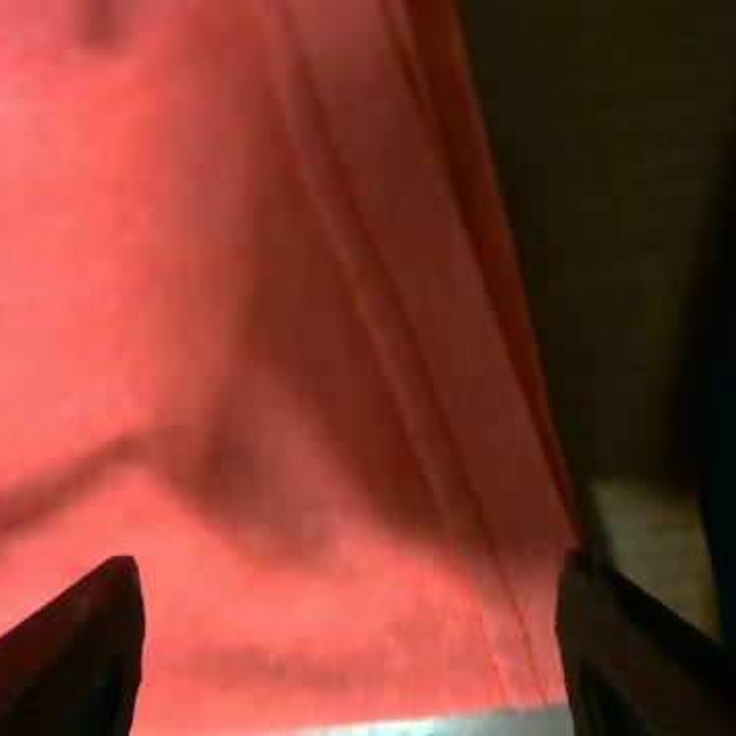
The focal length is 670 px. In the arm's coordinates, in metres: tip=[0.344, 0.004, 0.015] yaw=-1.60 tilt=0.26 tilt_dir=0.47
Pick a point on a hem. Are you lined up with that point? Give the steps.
Hem: at (475, 409)
Going straight down, the gripper lands at: (363, 532)
Gap right in the picture ≈ 0.018 m
Gap up in the picture ≈ 0.023 m
Picture right, in the arm's axes = (cos(yaw), sin(yaw)) = (cos(-1.60), sin(-1.60)) = (-0.029, -1.000)
Picture up, in the arm's axes = (-sin(yaw), cos(yaw)) = (1.000, -0.029)
Move = gap right · picture right + gap up · picture up = 0.018 · (-0.029, -1.000) + 0.023 · (1.000, -0.029) = (0.022, -0.019) m
Target = tip + move = (0.344, 0.004) + (0.022, -0.019) = (0.366, -0.015) m
Distance to move = √(0.022² + (-0.019)²) = 0.029 m
Lined up (within 0.02 m)? 0.029 ≥ 0.02, so no
